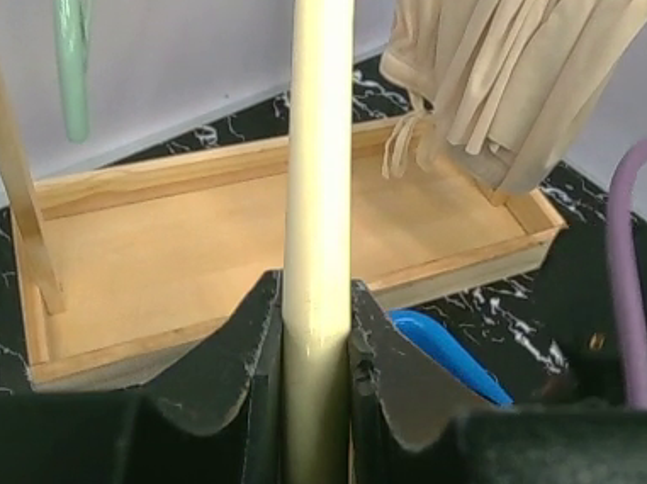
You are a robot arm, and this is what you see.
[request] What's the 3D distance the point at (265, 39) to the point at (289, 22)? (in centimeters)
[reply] Approximately 4.1 cm.
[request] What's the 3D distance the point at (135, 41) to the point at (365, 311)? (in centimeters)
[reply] Approximately 70.8 cm.
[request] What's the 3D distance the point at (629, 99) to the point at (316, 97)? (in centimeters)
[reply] Approximately 85.3 cm.
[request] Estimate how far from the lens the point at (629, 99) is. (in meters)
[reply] Approximately 0.857 m.
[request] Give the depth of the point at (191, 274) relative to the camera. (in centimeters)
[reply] Approximately 69.9 cm.
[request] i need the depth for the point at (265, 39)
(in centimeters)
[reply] Approximately 87.6 cm.
